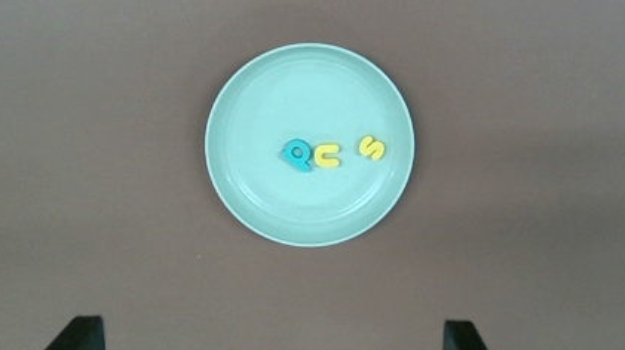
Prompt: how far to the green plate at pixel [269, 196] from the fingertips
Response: 41.1cm

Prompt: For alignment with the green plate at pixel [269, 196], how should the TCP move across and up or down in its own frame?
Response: left 3.3cm; down 6.0cm

